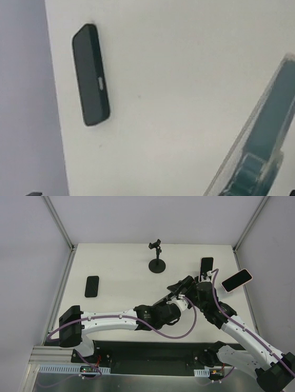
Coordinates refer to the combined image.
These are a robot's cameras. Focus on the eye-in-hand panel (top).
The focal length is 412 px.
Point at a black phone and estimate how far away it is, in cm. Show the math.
Pixel: (90, 72)
Endpoints: (82, 26), (97, 124)
Span in the image = sqrt((97 - 82)^2 + (124 - 26)^2) = 99 px
Physical span ≈ 15.3 cm
Distance = focal length * physical span / span in the image = 412 * 15.3 / 99 = 63.7 cm
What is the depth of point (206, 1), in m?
0.421
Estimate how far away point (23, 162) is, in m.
0.811
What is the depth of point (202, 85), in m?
0.439
